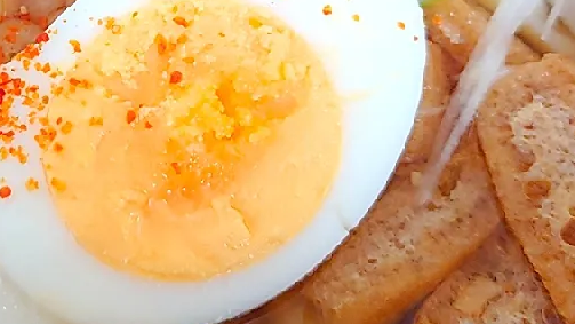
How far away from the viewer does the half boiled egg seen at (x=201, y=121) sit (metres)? 0.158 metres
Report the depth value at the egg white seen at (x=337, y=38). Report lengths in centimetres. 16.6 centimetres
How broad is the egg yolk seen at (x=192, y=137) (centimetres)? 3.2 centimetres
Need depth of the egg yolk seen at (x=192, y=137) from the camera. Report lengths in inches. 6.2 inches
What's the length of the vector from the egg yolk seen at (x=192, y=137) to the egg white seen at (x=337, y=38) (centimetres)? 2.1 centimetres
